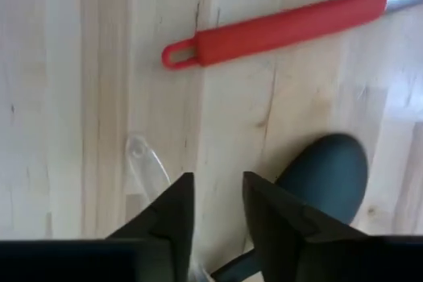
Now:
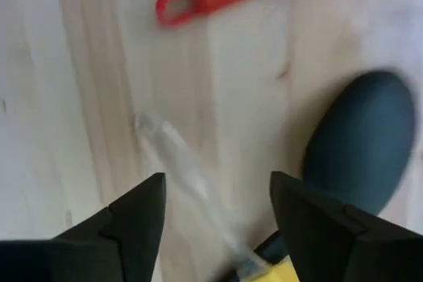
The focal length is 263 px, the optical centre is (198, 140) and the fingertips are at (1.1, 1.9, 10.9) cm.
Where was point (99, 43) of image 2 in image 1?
[108, 74]
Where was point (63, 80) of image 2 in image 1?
[70, 98]
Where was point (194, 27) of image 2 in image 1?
[192, 75]
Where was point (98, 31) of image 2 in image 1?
[110, 64]
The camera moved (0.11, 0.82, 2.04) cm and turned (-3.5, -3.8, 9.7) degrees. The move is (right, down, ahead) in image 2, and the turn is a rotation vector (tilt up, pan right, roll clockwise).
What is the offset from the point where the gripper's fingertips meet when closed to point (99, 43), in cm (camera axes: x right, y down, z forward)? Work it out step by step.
In image 1: (108, 74)
Lens distortion: small
With the camera's turn undone = (108, 74) rotated by (3.5, 3.8, -9.7) degrees = (115, 73)
Shift in y = 73 - 43 = 30 px
Pixels from centre = 73 - 140 = -67 px
Depth = (focal length × move down - pixels from centre × move ahead) / shift = (263 × 0.82 - (-67) × 2.04) / 30 = (215.66 - (-136.68)) / 30 = 352.34 / 30 = 11.7 cm
Right of the camera = (x - centre x) × depth / focal length = (99 - 198) × 11.7 / 263 = -4.4 cm
Down from the camera = (y - centre y) × depth / focal length = (43 - 140) × 11.7 / 263 = -4.3 cm
Offset = (right, down, depth) - fingertips = (-4.4, -4.3, 11.7) - (1.1, 1.9, 10.9) = (-5.5, -6.2, 0.8) cm
If I closed now, would that point be between the fingertips? no
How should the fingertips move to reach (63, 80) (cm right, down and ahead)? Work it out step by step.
In image 1: (70, 98)
Lens distortion: small
With the camera's turn undone = (70, 98) rotated by (3.5, 3.8, -9.7) degrees = (83, 103)
Shift in y = 103 - 80 = 23 px
Pixels from centre = 103 - 140 = -37 px
Depth = (focal length × move down - pixels from centre × move ahead) / shift = (263 × 0.82 - (-37) × 2.04) / 23 = (215.66 - (-75.48)) / 23 = 291.14 / 23 = 12.7 cm
Right of the camera = (x - centre x) × depth / focal length = (63 - 198) × 12.7 / 263 = -6.5 cm
Down from the camera = (y - centre y) × depth / focal length = (80 - 140) × 12.7 / 263 = -2.9 cm
Offset = (right, down, depth) - fingertips = (-6.5, -2.9, 12.7) - (1.1, 1.9, 10.9) = (-7.6, -4.8, 1.8) cm
If I closed now, would that point be between the fingertips? no
